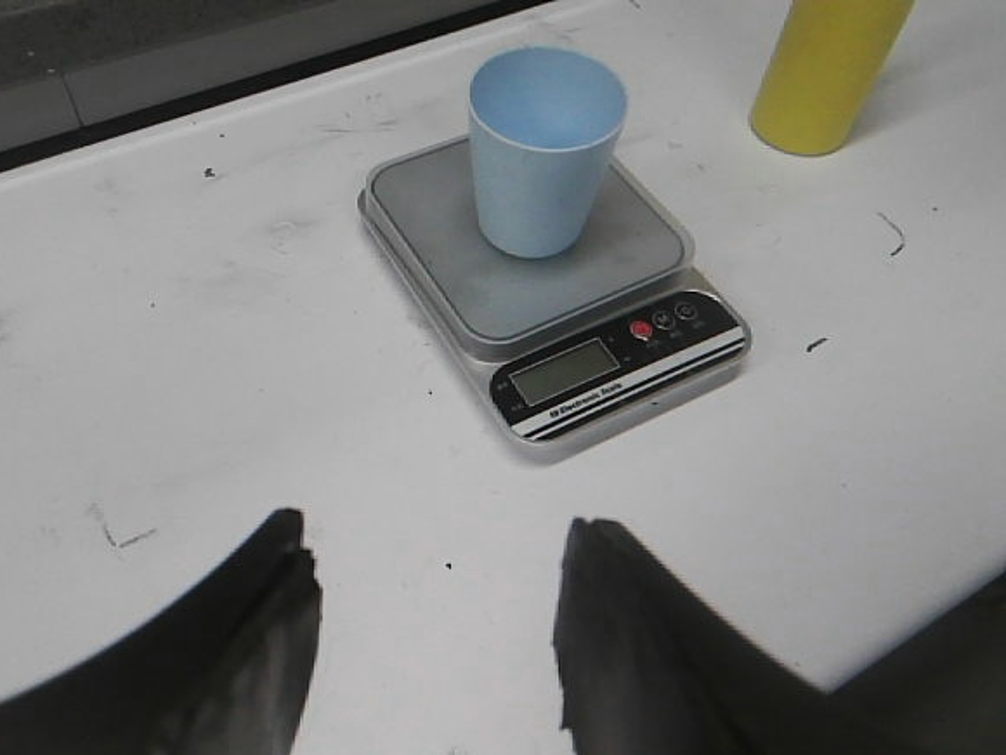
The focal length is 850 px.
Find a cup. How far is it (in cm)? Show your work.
Position in the image: (548, 105)
Opposite edges: (548, 47), (548, 256)
Apparent size = 256 - 47 = 209 px
Physical size ~ 10.0 cm
Distance from the camera = focal length * physical size / apparent size = 850 * 10.0 / 209 = 40.7 cm
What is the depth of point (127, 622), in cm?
36.9
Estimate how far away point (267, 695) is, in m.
0.10
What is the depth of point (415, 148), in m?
0.56
